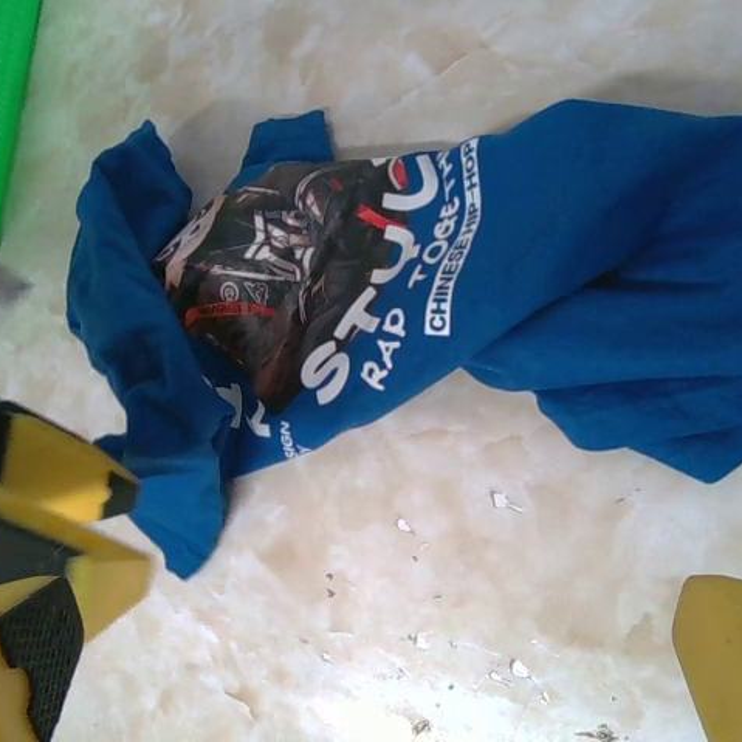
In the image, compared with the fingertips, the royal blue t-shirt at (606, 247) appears higher.
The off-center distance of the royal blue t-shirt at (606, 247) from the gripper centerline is 9.2 cm to the right.
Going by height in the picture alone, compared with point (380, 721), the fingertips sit higher.
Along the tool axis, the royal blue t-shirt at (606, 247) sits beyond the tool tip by 16.9 cm.
